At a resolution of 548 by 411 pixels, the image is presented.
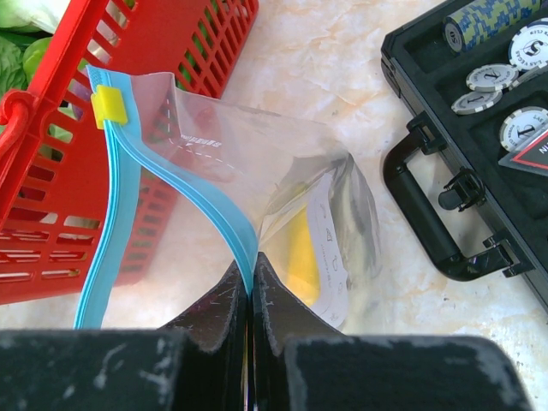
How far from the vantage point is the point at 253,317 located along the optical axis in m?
0.106

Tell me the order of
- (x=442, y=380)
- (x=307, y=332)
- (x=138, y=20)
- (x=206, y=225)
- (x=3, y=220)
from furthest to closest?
(x=206, y=225) > (x=138, y=20) > (x=3, y=220) > (x=307, y=332) > (x=442, y=380)

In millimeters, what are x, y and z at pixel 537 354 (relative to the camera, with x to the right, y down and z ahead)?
(220, 125, 313)

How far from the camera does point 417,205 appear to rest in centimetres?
34.8

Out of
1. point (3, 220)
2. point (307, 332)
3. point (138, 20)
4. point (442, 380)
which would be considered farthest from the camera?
point (138, 20)

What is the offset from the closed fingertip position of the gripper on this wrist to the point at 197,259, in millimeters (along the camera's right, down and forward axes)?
(-79, 40, 272)

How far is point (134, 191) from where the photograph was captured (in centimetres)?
13.5

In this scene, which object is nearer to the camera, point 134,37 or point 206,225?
point 134,37

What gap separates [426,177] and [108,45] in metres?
0.304

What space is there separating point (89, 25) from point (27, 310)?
0.405 m

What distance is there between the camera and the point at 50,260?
0.288m

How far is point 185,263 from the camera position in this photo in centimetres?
42.4

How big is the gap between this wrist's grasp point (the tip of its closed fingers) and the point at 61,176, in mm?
192

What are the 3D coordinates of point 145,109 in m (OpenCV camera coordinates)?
(-0.049, -0.037, 0.141)

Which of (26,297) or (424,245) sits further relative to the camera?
(424,245)

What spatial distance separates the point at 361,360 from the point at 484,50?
0.380 meters

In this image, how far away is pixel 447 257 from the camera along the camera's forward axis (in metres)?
0.332

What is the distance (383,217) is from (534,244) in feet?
0.415

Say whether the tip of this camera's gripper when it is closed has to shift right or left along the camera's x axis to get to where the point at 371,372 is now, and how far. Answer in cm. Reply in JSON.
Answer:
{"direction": "right", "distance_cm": 1.7}

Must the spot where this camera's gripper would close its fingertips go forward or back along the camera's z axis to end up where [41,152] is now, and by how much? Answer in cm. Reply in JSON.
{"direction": "forward", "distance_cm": 9.6}

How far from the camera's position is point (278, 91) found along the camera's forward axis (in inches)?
17.37

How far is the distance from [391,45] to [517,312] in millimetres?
268

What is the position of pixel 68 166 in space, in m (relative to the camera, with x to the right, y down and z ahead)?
(-0.152, -0.029, 0.266)

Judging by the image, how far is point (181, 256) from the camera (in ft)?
1.402

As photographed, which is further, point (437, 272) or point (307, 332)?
point (437, 272)

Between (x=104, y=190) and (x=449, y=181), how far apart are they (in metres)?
0.300

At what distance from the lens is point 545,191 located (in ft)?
1.003
